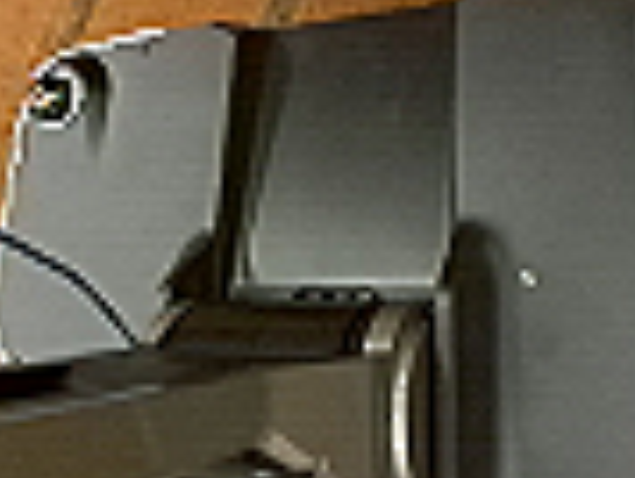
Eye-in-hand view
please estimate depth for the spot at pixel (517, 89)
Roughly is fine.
0.42 m.
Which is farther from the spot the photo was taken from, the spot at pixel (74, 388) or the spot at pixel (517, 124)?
The spot at pixel (517, 124).
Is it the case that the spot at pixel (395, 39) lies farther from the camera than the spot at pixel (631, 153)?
Yes.
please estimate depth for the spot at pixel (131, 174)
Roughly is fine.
0.57 m.
